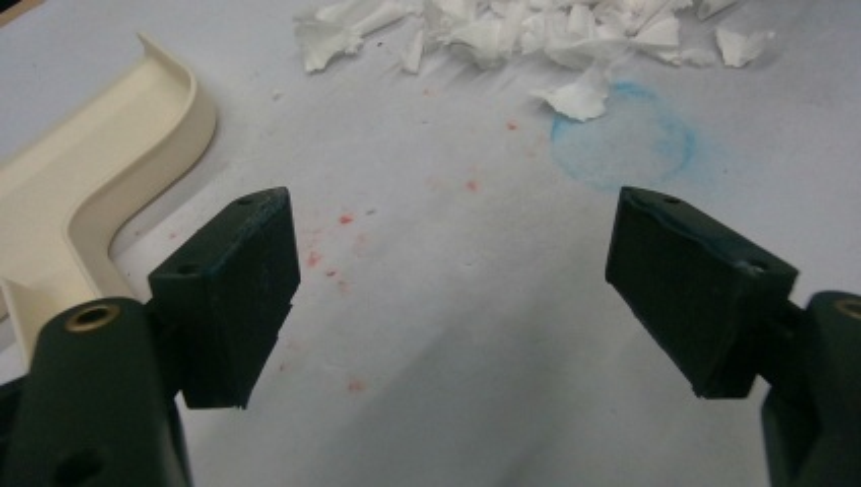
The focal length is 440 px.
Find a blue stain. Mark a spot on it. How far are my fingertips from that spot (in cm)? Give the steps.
Where the fingertips would meet: pixel (450, 224), depth ≈ 10.8 cm
Blue stain: pixel (632, 147), depth ≈ 14.5 cm
Ahead = object depth - fingertip depth = 14.5 - 10.8 = 3.7 cm
Right of the fingertips ≈ 6.2 cm
Down from the fingertips ≈ -2.7 cm
Distance = √(ahead² + right² + down²) = √(3.7² + 6.2² + (-2.7)²) = 7.7 cm
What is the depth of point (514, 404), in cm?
11.3
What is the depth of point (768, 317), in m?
0.070
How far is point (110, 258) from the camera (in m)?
0.170
